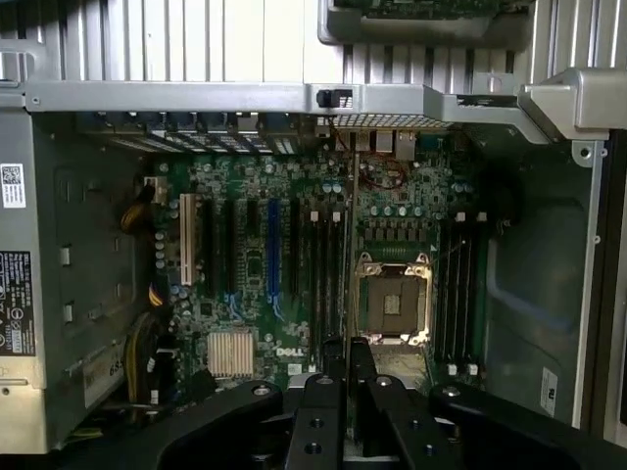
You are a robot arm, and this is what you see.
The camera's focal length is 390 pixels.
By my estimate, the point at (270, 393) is 10.1 cm from the camera.
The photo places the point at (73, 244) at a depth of 26.1 cm.
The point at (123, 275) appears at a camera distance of 33.0 cm.
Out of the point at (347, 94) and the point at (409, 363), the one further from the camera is the point at (409, 363).
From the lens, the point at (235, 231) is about 37.0 cm away.
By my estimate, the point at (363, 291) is 37.7 cm from the camera.
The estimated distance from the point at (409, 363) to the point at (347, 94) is 27.5 cm.
